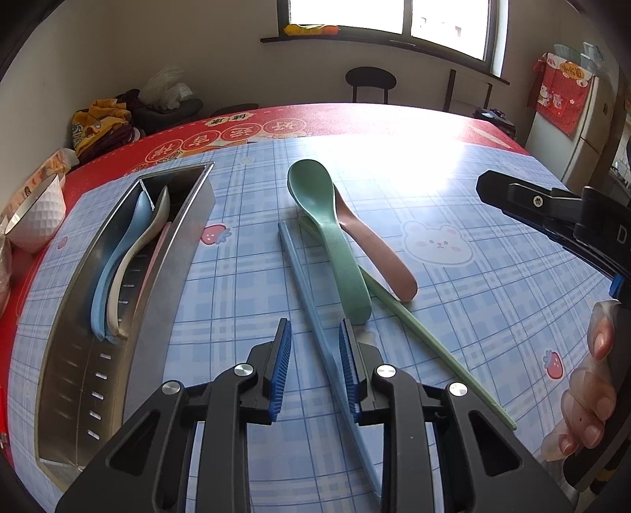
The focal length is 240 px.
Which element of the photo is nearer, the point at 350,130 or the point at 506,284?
the point at 506,284

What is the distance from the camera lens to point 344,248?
150 millimetres

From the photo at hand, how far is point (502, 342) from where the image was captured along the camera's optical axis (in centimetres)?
12.5

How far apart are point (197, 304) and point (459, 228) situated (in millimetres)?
226

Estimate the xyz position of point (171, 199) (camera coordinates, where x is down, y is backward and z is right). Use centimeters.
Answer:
(-6.4, -21.2, -14.4)

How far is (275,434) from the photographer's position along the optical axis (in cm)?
10.1

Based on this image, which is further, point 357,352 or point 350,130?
point 350,130

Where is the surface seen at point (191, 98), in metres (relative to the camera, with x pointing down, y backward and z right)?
(-0.674, -0.739, -0.504)

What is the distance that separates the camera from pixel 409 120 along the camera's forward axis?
0.391 meters

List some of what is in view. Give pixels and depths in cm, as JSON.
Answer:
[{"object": "steel tray", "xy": [173, 252], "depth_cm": 13.9}, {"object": "blue chopstick", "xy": [305, 292], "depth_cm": 15.3}, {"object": "tabletop", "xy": [493, 284], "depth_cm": 15.5}, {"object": "green spoon", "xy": [335, 244], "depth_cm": 15.3}, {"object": "pink spoon", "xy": [378, 252], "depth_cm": 15.3}]

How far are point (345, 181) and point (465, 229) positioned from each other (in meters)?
0.129

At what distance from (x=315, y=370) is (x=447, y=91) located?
62.16 inches

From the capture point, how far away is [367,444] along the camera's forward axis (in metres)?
0.096

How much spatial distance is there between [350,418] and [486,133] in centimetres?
63.4

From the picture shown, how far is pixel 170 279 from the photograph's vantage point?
13.6 cm

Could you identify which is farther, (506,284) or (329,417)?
(506,284)

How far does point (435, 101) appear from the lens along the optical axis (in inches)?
41.41

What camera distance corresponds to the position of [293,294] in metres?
0.156
